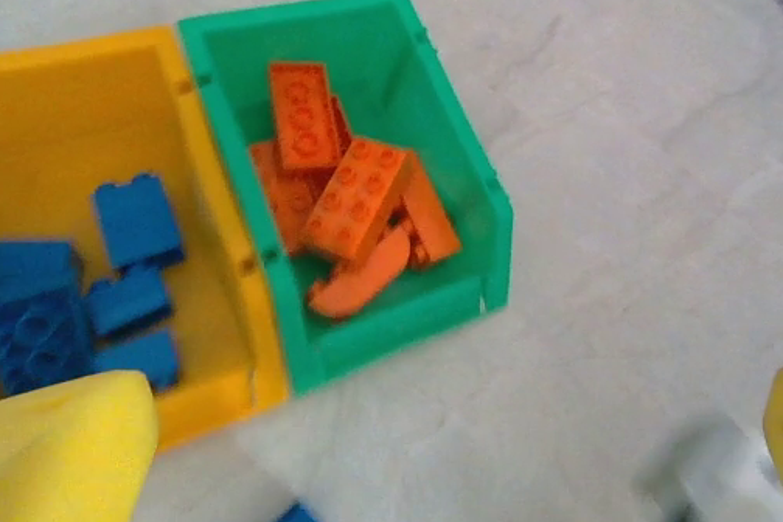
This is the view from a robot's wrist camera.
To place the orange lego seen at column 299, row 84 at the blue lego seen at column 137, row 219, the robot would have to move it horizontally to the left in the image.
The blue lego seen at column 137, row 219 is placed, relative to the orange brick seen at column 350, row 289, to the left in this shot.
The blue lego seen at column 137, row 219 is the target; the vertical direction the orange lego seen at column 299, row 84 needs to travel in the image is down.
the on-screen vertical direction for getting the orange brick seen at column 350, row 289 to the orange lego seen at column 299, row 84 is up
